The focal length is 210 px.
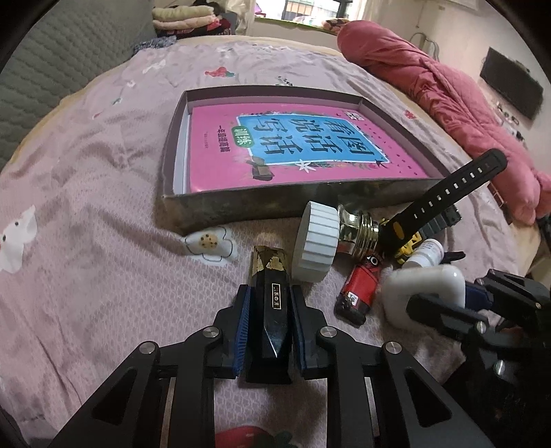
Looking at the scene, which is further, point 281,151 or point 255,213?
point 281,151

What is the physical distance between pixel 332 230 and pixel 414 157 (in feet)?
0.777

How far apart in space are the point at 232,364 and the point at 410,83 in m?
1.087

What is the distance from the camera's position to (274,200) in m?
0.137

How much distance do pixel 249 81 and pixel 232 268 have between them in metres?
0.404

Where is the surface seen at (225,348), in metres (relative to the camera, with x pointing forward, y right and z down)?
(0.073, -0.018, 0.043)

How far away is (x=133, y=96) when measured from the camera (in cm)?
26.7

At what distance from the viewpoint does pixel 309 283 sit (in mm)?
136

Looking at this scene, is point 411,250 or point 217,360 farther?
point 411,250

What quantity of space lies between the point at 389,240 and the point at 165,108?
0.326 meters

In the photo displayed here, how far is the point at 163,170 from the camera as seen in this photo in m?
0.126

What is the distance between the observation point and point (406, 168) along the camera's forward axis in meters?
0.221

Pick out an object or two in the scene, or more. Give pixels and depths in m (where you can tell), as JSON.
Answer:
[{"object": "red lighter", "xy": [359, 287], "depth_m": 0.131}, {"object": "red quilt", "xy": [430, 82]}, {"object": "shallow dark box", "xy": [241, 203], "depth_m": 0.131}, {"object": "pink book", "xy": [292, 148], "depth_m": 0.206}]

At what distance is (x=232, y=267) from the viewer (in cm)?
13.5

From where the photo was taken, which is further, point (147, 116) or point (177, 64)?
point (177, 64)

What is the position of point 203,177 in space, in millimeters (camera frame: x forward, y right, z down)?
(164, -56, -49)

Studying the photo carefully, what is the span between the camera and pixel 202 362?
0.061 meters

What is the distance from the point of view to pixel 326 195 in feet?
0.477
